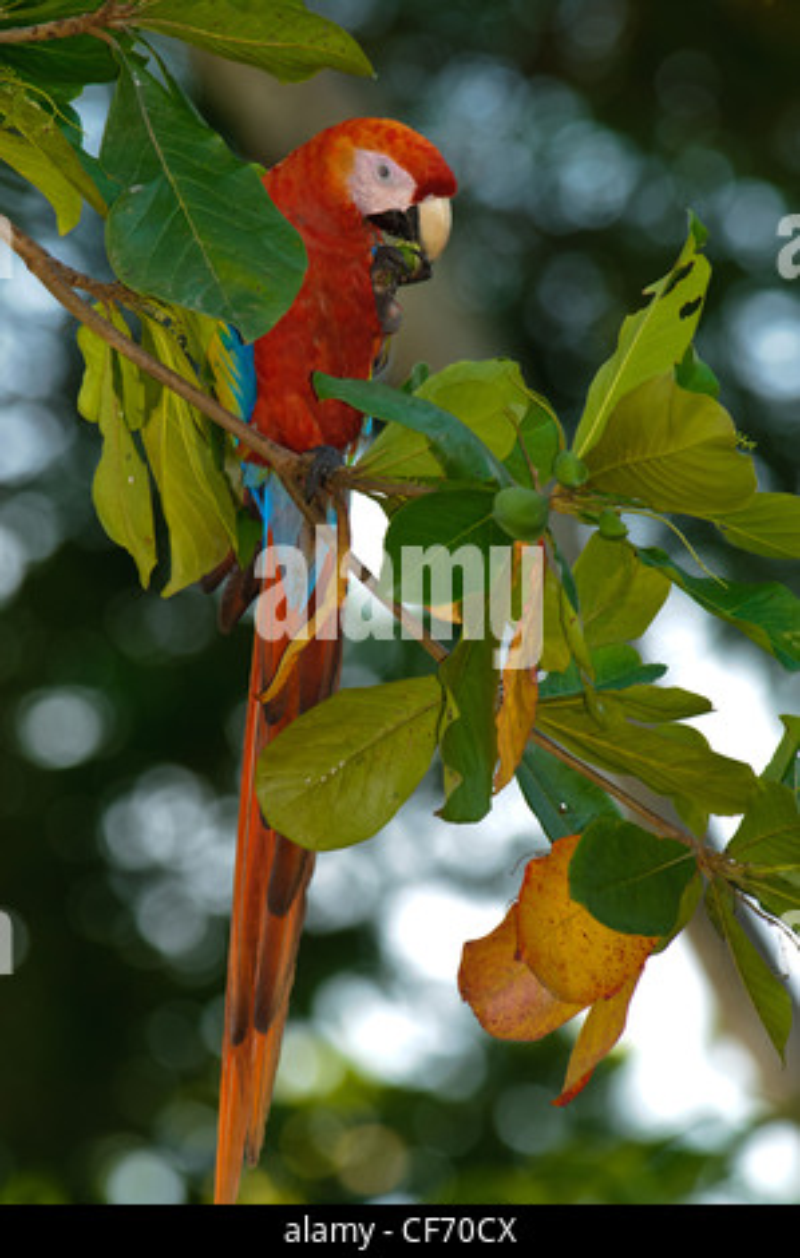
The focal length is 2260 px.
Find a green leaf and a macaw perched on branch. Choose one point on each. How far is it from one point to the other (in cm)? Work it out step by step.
Green leaf: pixel (185, 477), depth ≈ 154.5 cm
Macaw perched on branch: pixel (271, 384), depth ≈ 198.3 cm
Offset across the image ≈ 11.7 cm
Depth offset = 198.3 − 154.5 = 43.8 cm
Total distance = √(offset across the image² + depth offset²) = √(11.7² + 43.8²) = 45.3 cm
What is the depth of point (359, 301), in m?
1.976
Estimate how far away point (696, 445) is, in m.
1.320
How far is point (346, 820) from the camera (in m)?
1.421
